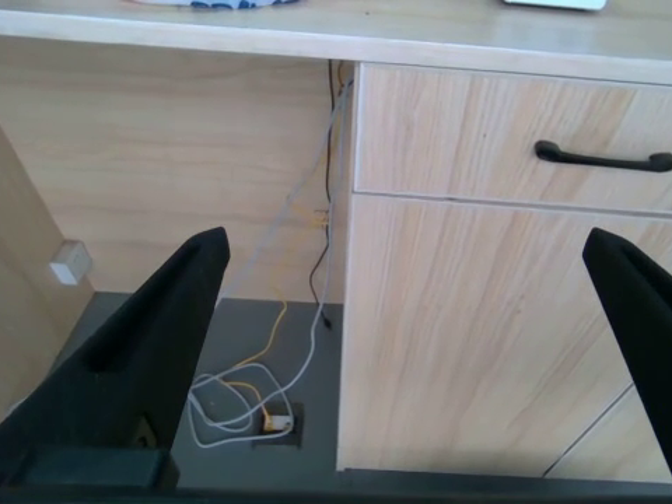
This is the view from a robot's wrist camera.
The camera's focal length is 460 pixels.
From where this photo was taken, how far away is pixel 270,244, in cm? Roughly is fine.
About 122 cm.
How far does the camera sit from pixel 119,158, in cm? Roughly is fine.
About 108 cm.
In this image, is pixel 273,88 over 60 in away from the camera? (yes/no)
No.
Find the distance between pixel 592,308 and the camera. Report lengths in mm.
About 563 mm.
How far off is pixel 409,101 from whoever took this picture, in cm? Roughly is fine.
About 40 cm.
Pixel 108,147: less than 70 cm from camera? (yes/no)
No.
